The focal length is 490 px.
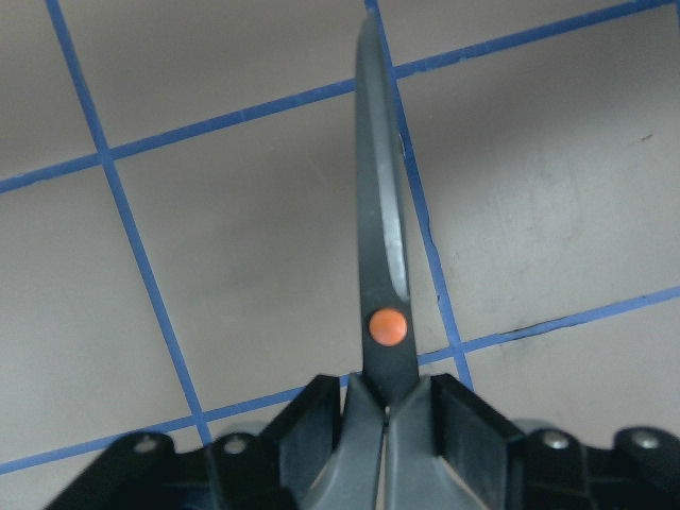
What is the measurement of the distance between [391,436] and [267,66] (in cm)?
33.8

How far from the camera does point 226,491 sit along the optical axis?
0.085m

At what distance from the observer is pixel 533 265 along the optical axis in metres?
0.415

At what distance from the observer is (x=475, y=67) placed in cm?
39.4

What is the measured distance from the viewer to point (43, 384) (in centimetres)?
43.1

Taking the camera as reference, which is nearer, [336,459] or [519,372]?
[336,459]

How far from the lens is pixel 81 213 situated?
16.13 inches

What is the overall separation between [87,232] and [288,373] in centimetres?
20.7

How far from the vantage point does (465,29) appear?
0.389 metres

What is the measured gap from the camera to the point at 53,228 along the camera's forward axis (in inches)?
16.19

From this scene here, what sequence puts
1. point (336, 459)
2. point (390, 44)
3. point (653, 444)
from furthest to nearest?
point (390, 44)
point (336, 459)
point (653, 444)

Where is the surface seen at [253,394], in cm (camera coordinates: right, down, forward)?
(-8.0, 12.3, 42.9)

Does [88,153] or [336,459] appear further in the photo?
[88,153]

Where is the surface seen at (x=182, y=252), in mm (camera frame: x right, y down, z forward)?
(-136, -1, 413)

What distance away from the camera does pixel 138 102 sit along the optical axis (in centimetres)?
39.6

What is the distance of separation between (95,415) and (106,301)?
105mm

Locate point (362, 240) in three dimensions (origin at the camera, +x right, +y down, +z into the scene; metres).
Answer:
(0.005, -0.004, 0.133)

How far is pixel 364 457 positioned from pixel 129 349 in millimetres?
356

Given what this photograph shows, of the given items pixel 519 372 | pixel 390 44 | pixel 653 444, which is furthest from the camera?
pixel 519 372

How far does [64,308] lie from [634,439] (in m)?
0.440

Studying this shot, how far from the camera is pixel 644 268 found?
1.366 feet

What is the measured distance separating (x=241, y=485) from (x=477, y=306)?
358 mm
